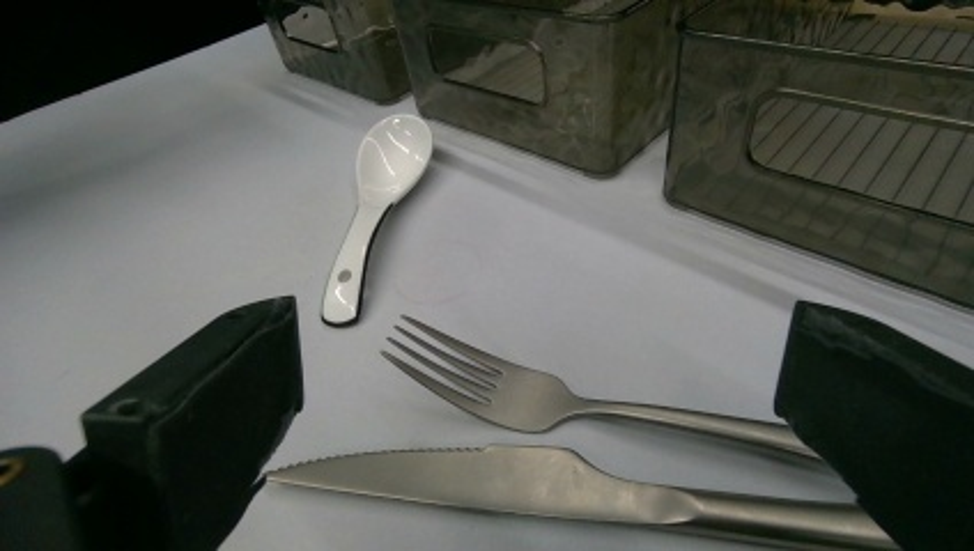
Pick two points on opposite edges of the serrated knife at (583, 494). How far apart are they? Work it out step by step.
Physical span ≈ 1.5 cm
Edges: (581, 520), (587, 465)
Apparent span = √((587 − 581)² + (520 − 465)²) = 55 px
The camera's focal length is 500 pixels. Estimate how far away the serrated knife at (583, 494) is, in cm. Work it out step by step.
Distance from the camera = focal length × physical span / apparent span = 500 × 1.5 / 55 = 13.6 cm
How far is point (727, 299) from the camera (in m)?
0.18
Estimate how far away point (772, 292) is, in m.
0.18
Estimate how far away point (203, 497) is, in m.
0.06
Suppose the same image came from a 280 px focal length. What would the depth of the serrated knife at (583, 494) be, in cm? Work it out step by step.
Distance from the camera = focal length × physical span / apparent span = 280 × 1.5 / 55 = 7.6 cm
